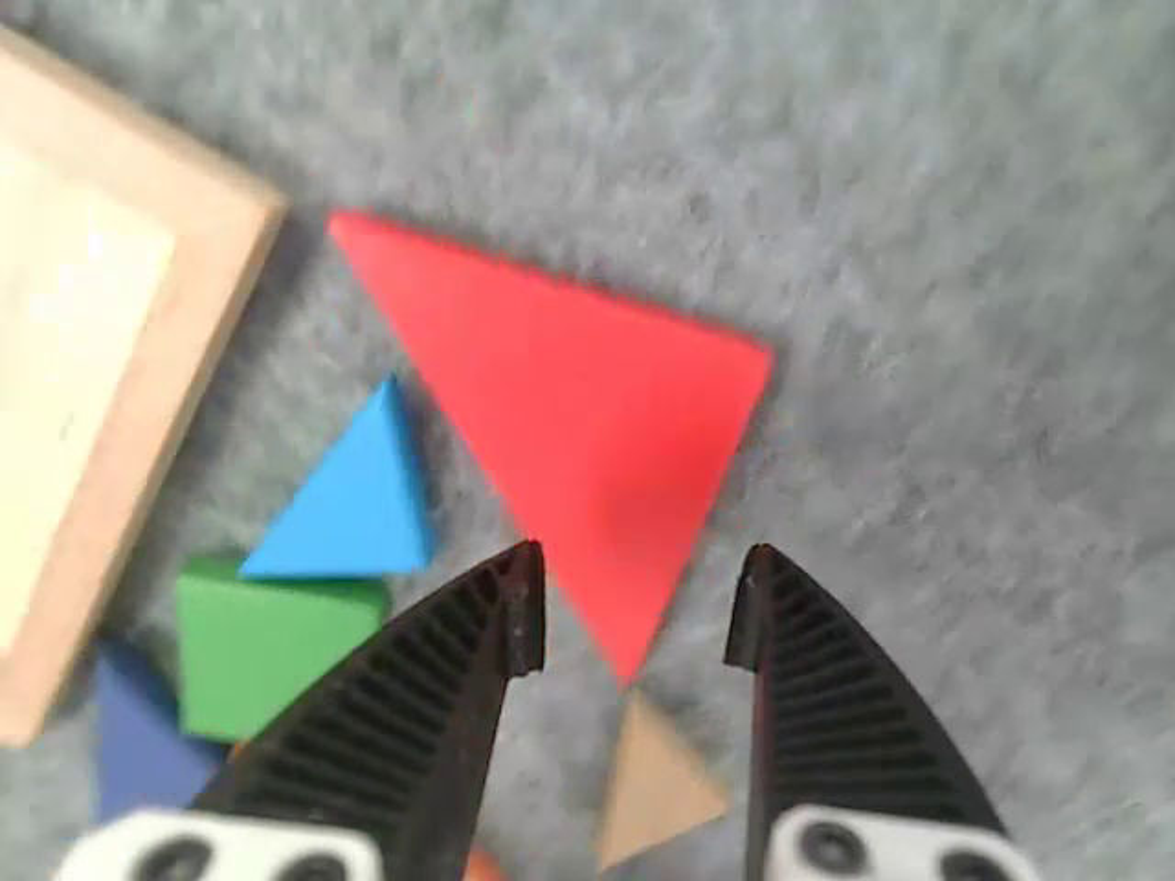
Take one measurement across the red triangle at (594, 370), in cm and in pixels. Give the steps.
Actual size: about 4.0 cm
Edge pixels: (472, 453), (679, 314)
Apparent size = sqrt((679 - 472)^2 + (453 - 314)^2) = 249 px
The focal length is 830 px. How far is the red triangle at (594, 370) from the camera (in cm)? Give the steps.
Distance from the camera = focal length * actual size / apparent size = 830 * 4.0 / 249 = 13.3 cm
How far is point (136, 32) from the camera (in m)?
0.117
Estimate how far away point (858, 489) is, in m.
0.147
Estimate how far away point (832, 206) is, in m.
0.127
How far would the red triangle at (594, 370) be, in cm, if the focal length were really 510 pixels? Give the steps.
Distance from the camera = focal length * actual size / apparent size = 510 * 4.0 / 249 = 8.2 cm
